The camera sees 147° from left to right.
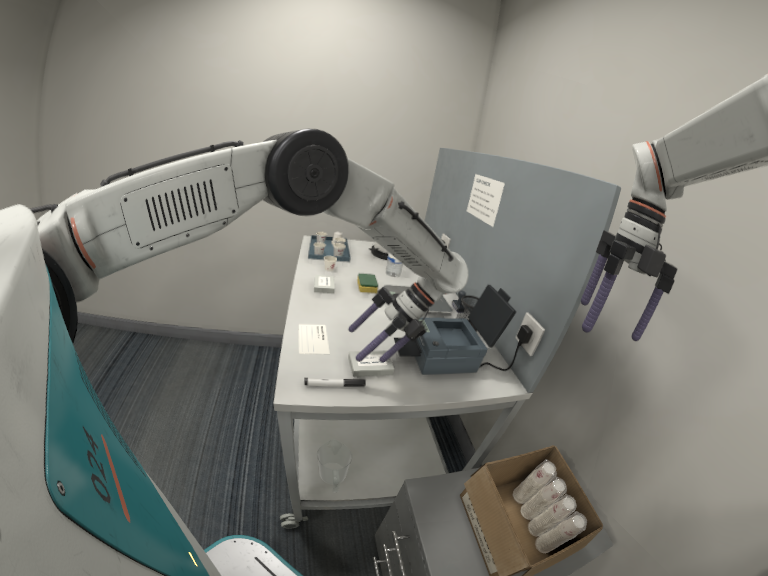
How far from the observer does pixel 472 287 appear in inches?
40.89

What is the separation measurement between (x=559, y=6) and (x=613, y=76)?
21.14 inches

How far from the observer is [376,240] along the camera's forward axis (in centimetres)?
50.0

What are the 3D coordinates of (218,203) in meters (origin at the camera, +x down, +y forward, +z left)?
(-0.088, 0.270, 0.171)

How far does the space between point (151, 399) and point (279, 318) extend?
97.9 centimetres

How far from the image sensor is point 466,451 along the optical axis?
1.384 metres

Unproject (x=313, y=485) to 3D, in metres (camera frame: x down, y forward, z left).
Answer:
(0.720, 0.911, 0.257)

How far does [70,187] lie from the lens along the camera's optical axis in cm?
111.7

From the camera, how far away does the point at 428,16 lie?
45.06 inches

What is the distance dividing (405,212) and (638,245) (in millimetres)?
351

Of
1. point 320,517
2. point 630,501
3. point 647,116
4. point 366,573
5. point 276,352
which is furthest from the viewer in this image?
point 276,352

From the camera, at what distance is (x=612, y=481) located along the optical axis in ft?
1.851

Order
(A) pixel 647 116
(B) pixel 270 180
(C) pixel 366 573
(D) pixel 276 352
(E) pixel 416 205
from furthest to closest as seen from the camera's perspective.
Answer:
(D) pixel 276 352 → (E) pixel 416 205 → (C) pixel 366 573 → (A) pixel 647 116 → (B) pixel 270 180

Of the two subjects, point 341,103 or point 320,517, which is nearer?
point 320,517

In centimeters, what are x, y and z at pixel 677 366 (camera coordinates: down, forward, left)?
(19.2, 46.4, -71.7)

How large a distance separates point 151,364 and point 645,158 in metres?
2.303

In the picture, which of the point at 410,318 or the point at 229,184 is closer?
the point at 229,184

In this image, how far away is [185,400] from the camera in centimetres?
134.8

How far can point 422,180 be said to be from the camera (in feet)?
5.268

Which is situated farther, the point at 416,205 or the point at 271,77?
the point at 416,205

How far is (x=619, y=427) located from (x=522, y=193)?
740mm

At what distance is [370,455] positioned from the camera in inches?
42.50

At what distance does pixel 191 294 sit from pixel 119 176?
173.7 cm
